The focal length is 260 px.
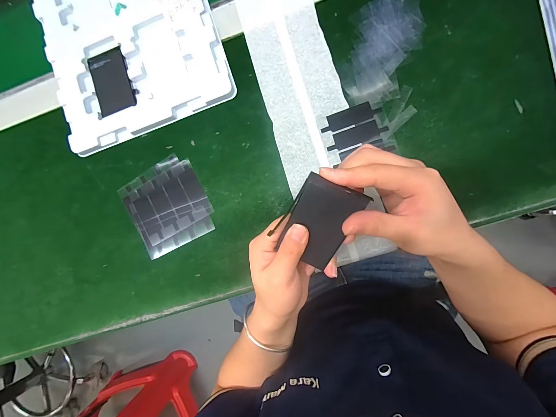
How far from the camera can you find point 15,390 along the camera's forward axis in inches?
37.17

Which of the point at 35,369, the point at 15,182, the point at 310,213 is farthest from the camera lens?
the point at 35,369

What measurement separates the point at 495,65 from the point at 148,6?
1.333 ft

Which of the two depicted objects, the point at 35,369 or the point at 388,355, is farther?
the point at 35,369

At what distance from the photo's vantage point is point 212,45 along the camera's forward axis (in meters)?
0.32

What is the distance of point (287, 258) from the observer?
0.22 meters

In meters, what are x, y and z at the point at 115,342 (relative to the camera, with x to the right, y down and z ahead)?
(-0.755, 0.622, 1.225)

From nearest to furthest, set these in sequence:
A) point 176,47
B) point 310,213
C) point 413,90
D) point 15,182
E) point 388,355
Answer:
point 310,213 → point 388,355 → point 413,90 → point 176,47 → point 15,182

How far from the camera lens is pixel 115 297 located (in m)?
0.33

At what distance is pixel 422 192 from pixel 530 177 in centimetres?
18.0

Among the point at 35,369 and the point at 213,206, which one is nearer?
the point at 213,206

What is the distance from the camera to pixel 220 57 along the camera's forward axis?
12.54 inches

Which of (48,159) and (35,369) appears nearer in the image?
(48,159)

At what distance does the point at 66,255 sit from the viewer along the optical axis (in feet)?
1.13

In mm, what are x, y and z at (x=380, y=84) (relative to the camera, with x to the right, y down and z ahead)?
(115, -140, 297)

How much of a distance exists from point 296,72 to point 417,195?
8.23 inches

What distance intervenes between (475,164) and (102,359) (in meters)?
1.49

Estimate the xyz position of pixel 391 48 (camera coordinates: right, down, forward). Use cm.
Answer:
(12.7, -17.9, 29.5)

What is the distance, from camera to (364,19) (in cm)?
30.2

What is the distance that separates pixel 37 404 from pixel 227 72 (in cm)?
146.1

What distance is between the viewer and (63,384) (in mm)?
1134

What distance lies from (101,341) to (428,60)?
1.50m

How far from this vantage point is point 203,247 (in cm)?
31.5
